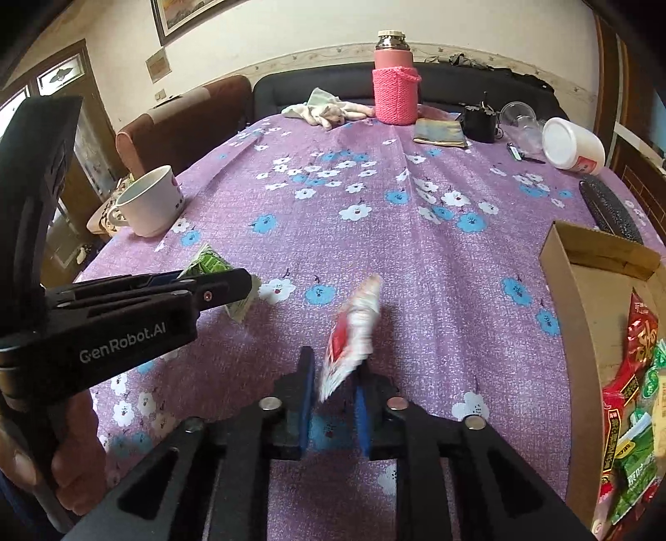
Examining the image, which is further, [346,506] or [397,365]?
[397,365]

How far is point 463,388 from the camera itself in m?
0.114

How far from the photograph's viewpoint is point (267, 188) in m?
0.271

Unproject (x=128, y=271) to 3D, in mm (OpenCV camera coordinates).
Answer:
(-234, -18, 231)

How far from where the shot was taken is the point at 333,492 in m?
0.095

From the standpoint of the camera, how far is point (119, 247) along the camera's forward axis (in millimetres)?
262

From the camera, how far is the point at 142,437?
0.117m

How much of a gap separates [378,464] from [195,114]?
1587 millimetres

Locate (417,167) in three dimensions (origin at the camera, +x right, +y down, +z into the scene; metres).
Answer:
(0.100, -0.135, 0.255)

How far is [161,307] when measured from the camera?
7.1 centimetres

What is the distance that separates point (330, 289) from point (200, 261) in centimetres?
8.7

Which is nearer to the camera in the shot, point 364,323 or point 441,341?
point 364,323

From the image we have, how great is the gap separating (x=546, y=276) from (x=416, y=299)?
11.5 centimetres

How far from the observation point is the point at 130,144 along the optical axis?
78.4 cm

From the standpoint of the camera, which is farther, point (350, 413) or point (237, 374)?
point (237, 374)

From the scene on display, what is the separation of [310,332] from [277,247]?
0.087 m

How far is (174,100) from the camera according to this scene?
898 millimetres

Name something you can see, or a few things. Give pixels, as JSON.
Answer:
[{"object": "open cardboard box", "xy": [582, 299]}, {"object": "white tub", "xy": [572, 143]}]
